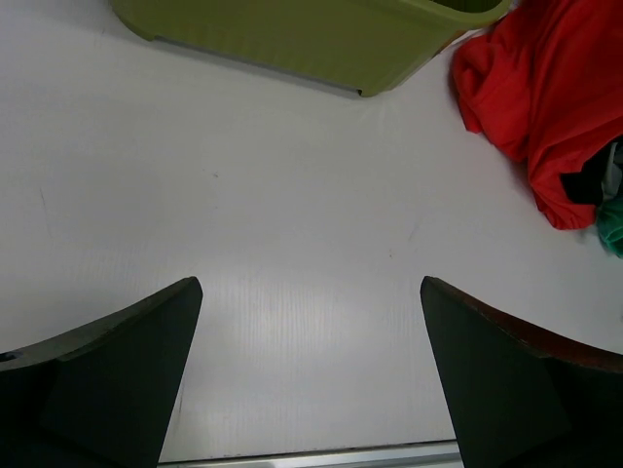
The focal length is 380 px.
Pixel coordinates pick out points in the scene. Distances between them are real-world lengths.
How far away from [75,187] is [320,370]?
0.951 ft

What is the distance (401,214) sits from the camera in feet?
1.501

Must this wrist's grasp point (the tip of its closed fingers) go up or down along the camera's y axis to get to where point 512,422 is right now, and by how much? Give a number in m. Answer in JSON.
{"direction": "down", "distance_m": 0.023}

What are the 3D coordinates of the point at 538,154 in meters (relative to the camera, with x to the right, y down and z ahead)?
(0.292, -0.111, 0.492)

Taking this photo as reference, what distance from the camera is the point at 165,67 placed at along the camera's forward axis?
389 mm

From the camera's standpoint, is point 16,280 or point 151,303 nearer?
point 151,303

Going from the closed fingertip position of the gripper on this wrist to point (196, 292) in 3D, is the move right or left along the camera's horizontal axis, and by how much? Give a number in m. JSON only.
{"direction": "left", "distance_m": 0.044}

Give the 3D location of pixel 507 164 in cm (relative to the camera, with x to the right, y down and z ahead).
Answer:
(27.4, -10.7, 53.6)

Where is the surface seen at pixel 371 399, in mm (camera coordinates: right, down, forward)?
(61, 168, 402)

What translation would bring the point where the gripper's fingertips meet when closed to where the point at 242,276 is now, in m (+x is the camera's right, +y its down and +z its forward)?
(-0.069, 0.019, 0.229)

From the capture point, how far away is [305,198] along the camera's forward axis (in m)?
0.417

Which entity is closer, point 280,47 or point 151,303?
point 151,303

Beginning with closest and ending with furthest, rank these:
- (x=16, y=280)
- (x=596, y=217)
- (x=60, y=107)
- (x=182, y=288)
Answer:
(x=182, y=288), (x=16, y=280), (x=60, y=107), (x=596, y=217)

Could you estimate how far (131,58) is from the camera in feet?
1.242

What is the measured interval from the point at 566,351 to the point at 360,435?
1.187ft

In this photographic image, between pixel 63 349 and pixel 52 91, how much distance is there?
0.365m

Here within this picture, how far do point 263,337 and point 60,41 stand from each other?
0.342m

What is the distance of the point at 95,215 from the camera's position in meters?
0.343

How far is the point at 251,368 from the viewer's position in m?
0.366

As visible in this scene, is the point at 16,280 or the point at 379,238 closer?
the point at 16,280

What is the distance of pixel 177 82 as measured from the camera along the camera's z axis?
0.390m

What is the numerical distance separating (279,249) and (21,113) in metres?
0.263

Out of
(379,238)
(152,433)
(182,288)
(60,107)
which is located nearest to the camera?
(152,433)

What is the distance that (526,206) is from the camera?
53.4cm

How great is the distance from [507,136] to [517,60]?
0.330 feet

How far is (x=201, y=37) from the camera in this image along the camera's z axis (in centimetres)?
37.0

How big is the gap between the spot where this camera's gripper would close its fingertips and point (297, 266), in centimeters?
25.1
